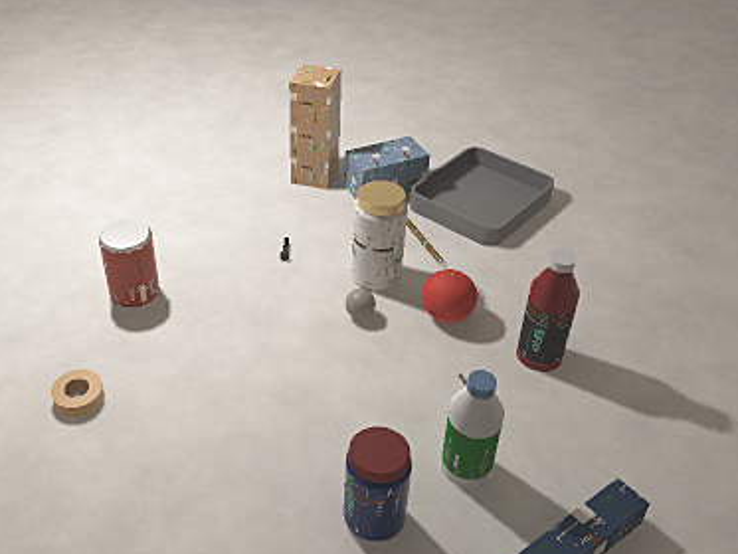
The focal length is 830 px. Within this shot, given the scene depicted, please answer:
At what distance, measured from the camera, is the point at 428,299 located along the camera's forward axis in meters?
1.15

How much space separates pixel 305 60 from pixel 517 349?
0.93 metres

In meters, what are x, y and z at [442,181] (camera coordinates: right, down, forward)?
(0.125, -0.166, 1.447)

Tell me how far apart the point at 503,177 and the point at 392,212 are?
393mm

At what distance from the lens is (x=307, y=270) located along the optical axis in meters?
1.26

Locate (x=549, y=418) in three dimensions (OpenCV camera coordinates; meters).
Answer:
(0.220, 0.174, 1.063)

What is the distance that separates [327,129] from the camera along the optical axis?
134.6 centimetres

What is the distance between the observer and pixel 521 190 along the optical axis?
1438 mm

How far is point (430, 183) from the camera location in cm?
141.6

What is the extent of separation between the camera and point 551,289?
1.04 m

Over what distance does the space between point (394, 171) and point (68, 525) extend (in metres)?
0.75

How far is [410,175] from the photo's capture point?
54.89 inches

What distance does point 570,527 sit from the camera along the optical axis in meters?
0.90

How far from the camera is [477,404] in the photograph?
0.91m

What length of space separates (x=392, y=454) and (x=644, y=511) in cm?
28.7

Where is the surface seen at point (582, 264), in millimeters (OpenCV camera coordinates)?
(320, -20, 1299)
